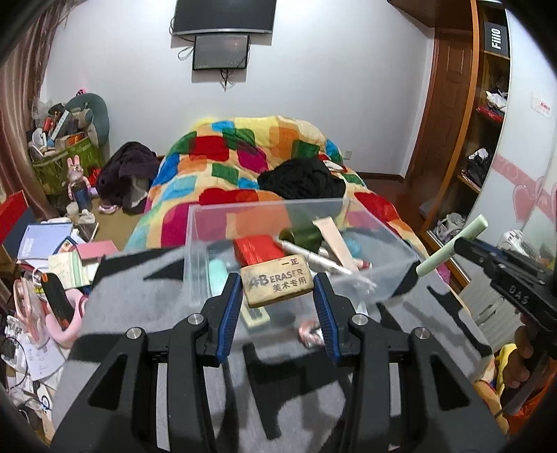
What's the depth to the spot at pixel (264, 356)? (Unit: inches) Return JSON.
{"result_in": 7}

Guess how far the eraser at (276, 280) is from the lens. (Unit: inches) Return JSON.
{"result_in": 5}

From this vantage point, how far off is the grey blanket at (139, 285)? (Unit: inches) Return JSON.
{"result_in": 9}

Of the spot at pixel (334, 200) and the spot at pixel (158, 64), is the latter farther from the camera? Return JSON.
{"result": true}

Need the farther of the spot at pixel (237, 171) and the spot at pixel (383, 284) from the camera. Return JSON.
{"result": "spot at pixel (237, 171)"}

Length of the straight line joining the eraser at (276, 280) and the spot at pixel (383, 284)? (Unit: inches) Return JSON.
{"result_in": 7}

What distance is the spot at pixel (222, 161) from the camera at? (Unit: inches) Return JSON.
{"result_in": 30}

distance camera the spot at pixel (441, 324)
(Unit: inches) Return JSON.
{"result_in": 8}

